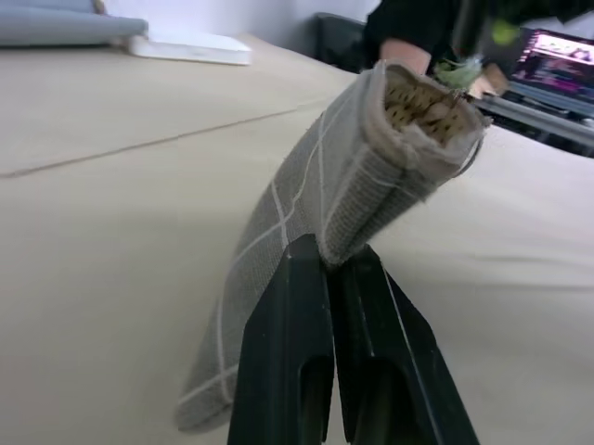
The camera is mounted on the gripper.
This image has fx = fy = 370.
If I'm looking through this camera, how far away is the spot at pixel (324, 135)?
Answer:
about 4 inches
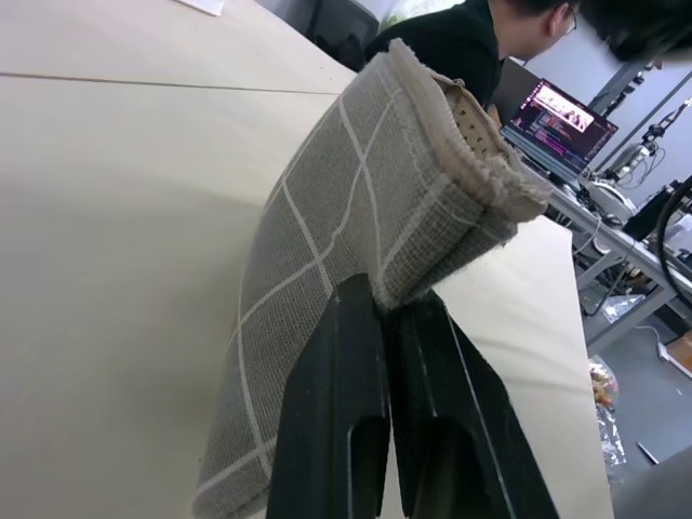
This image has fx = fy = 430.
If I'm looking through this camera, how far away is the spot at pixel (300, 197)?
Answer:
about 5 inches
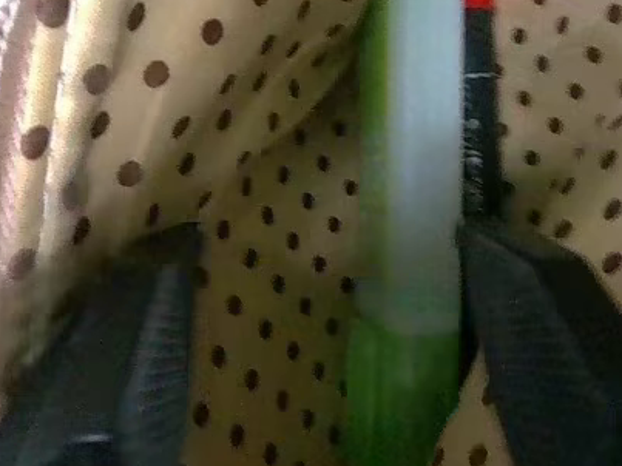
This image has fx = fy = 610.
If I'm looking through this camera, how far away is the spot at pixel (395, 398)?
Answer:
about 4 inches
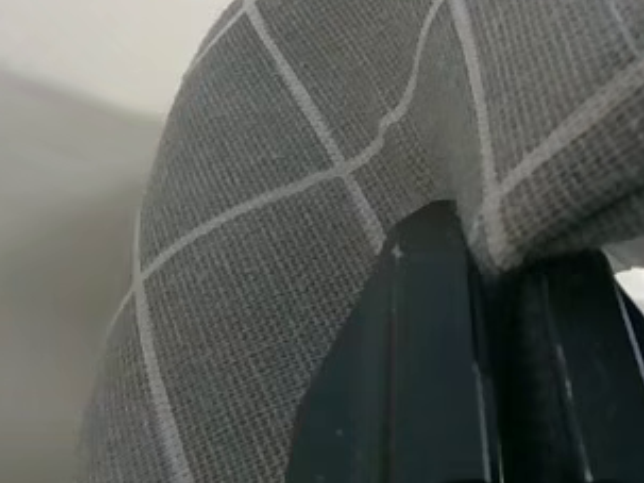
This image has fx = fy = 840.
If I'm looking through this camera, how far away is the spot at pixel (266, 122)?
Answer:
about 5 inches
